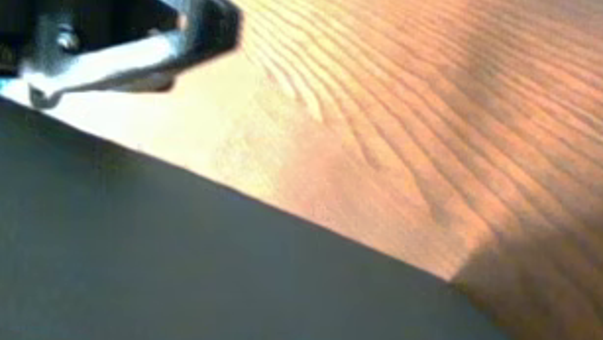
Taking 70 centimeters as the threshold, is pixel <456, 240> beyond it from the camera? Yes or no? No
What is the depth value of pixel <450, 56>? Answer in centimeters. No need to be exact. 42
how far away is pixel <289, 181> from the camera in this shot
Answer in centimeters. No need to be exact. 53
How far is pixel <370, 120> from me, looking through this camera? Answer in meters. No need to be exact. 0.47
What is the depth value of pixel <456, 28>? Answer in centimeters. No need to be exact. 43
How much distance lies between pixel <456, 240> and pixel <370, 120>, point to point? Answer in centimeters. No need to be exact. 14
